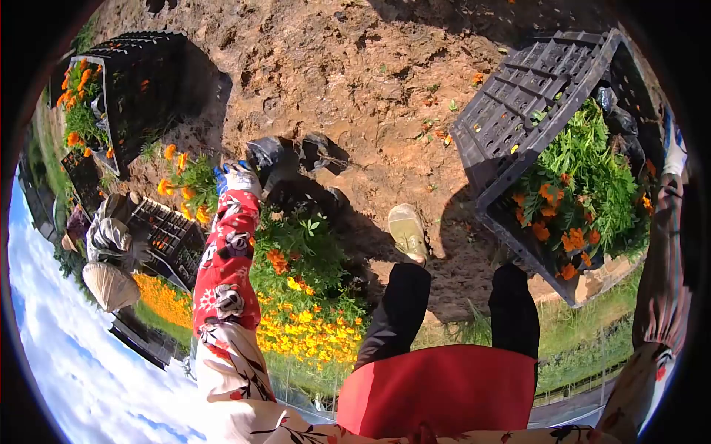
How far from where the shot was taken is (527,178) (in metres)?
0.215

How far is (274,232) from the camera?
520mm

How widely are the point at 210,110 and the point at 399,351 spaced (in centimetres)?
80.4

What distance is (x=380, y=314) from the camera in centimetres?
53.9

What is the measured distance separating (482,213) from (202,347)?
0.361m

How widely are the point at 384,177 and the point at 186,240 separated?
2.974 ft

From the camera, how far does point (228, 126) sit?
490mm

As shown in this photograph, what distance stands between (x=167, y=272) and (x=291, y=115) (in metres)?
1.134

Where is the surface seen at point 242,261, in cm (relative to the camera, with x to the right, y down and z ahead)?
(-16.5, 4.0, 31.3)

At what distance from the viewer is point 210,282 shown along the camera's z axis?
257mm

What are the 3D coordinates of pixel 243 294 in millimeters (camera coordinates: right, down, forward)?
(-149, 82, 281)

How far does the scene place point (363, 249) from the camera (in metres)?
0.761

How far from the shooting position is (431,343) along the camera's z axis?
107.0 centimetres

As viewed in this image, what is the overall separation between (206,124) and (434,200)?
66.9 cm

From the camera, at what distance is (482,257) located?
2.150 ft

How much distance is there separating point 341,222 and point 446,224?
0.958 ft

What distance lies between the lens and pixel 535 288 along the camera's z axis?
2.244ft

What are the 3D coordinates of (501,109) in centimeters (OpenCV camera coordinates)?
(23.0, -19.4, 25.2)
